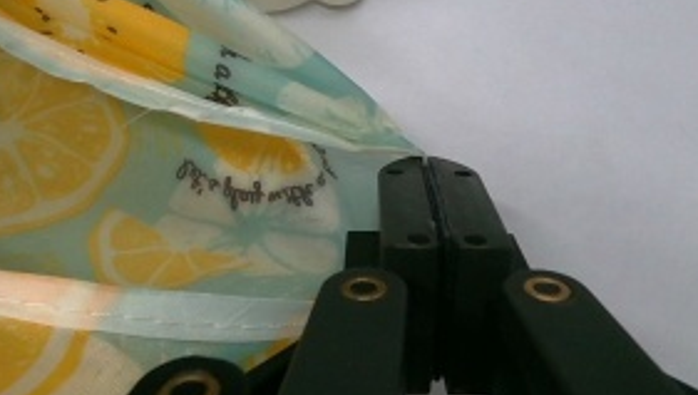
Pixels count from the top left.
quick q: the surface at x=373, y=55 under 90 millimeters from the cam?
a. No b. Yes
a
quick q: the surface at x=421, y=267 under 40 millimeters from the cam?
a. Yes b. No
b
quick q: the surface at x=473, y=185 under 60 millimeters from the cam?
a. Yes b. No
b
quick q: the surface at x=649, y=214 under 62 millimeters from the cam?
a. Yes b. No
b
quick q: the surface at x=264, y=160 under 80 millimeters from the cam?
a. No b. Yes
a
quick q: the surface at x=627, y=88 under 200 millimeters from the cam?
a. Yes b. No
a
